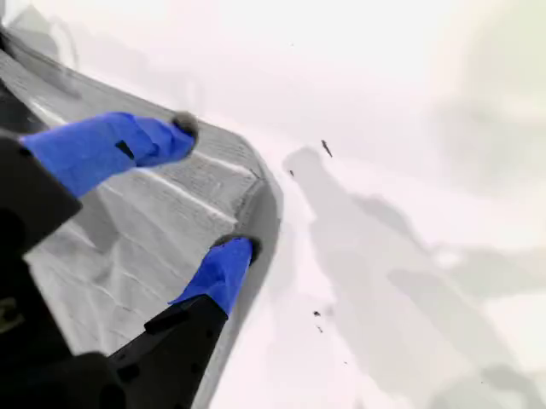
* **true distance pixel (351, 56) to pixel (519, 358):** 0.132 meters
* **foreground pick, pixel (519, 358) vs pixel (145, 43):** pixel (519, 358)
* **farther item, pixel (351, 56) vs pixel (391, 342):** pixel (391, 342)
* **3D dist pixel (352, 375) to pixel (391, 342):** 0.028 meters
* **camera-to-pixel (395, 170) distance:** 0.150 meters
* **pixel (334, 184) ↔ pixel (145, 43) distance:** 0.114 meters
